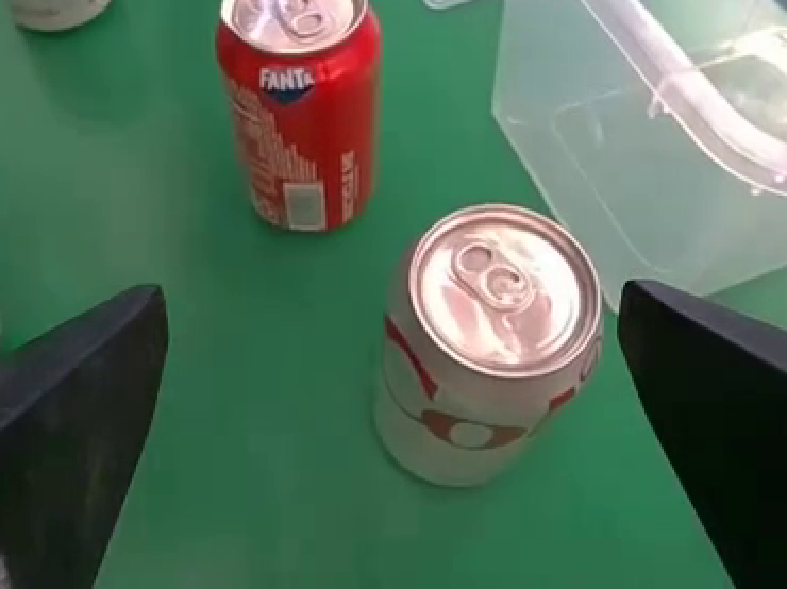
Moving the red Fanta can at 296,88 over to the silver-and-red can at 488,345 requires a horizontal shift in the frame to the right.
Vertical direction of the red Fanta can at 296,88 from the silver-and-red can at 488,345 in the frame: up
